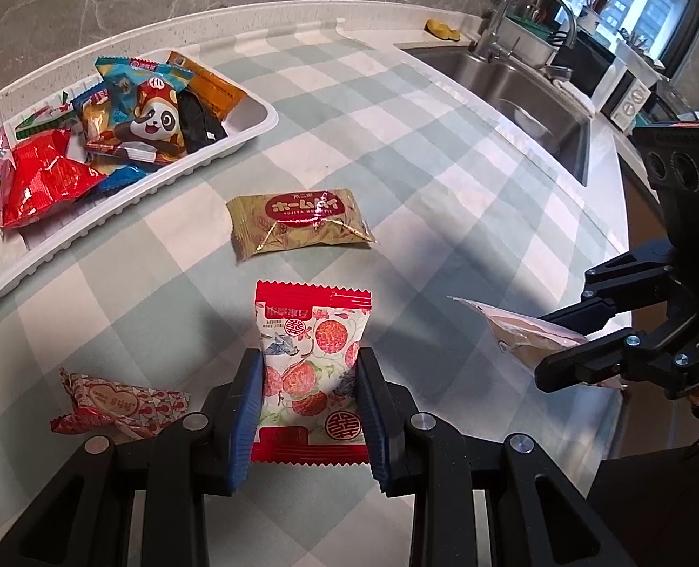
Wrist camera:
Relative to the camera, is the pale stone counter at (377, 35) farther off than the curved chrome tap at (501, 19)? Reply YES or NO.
NO
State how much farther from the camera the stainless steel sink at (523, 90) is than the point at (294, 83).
About 0.543m
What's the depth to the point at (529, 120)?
About 0.885m
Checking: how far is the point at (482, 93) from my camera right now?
About 0.869m
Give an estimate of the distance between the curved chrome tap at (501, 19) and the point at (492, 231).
About 0.820m
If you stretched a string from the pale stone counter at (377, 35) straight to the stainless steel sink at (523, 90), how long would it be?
About 0.664m
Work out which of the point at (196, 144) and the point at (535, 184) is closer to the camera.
The point at (196, 144)
